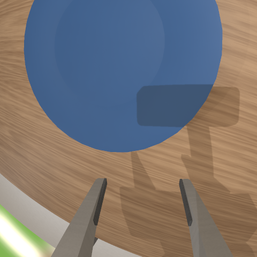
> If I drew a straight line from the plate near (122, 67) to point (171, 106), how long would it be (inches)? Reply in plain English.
Measured in 3D, the distance from the plate near (122, 67) to point (171, 106) is 2.5in.
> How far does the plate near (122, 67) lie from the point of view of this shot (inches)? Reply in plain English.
Relative to the camera, the plate near (122, 67) sits at a depth of 6.8in.
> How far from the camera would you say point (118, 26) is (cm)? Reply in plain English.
Looking through the camera, point (118, 26) is about 15.7cm away.
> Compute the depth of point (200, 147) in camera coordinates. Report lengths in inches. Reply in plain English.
Point (200, 147) has a depth from the camera of 7.0in.
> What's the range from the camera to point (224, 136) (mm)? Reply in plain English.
The estimated depth of point (224, 136) from the camera is 162mm.
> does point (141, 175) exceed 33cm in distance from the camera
No.
